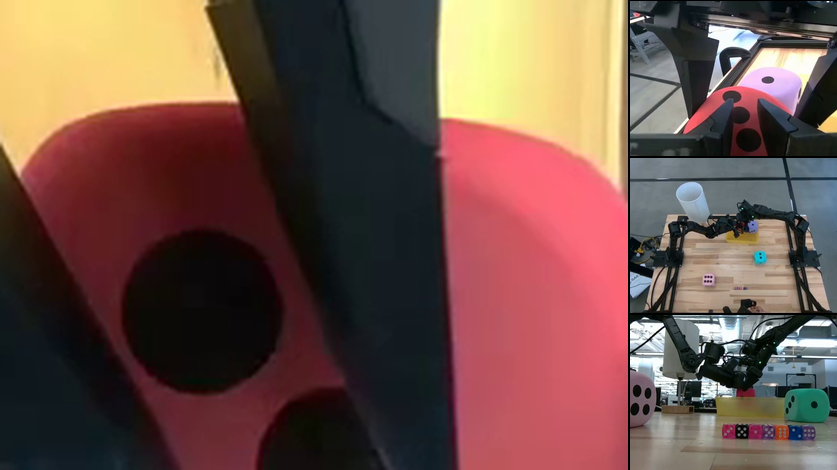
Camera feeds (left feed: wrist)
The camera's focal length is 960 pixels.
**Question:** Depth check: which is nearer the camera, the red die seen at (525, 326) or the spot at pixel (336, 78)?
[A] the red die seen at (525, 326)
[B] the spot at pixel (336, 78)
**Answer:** [B]

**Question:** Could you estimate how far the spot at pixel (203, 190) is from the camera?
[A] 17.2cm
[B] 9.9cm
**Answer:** [B]

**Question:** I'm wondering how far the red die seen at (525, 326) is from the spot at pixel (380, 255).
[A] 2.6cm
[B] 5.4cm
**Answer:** [A]

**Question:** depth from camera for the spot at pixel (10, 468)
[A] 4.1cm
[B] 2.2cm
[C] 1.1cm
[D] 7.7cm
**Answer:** [D]

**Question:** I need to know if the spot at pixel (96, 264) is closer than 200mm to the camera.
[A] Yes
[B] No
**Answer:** [A]

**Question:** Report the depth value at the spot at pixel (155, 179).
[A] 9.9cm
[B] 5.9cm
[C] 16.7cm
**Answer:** [A]

